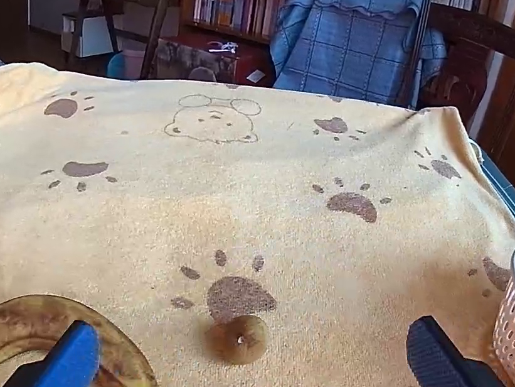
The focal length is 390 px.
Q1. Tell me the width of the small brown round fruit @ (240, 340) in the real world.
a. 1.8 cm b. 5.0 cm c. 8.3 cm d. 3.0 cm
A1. d

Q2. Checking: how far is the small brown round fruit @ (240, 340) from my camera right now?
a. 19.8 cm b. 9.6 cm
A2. a

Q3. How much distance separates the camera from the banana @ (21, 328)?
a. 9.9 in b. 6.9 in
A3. b

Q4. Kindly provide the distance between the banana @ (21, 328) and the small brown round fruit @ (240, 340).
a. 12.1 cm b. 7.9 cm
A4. a

